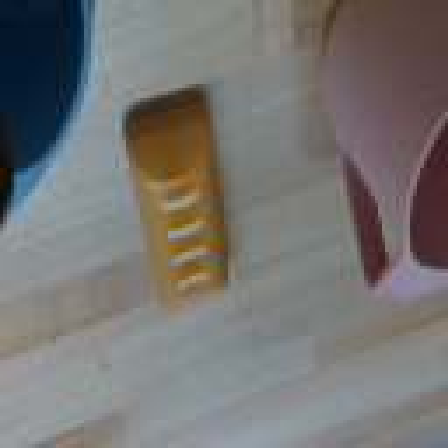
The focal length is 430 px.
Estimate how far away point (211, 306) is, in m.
0.315
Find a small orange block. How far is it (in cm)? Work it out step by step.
Pixel: (169, 148)
Endpoints: (140, 210), (219, 194)
Apparent size = sqrt((219 - 140)**2 + (210 - 194)**2) = 81 px
Real size ~ 4.4 cm
Distance = focal length * real size / apparent size = 430 * 4.4 / 81 = 23.4 cm
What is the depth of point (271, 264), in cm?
31.0
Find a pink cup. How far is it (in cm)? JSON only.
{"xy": [386, 64], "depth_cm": 19.7}
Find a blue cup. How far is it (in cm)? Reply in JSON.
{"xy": [43, 43], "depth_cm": 14.5}
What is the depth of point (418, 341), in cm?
38.4
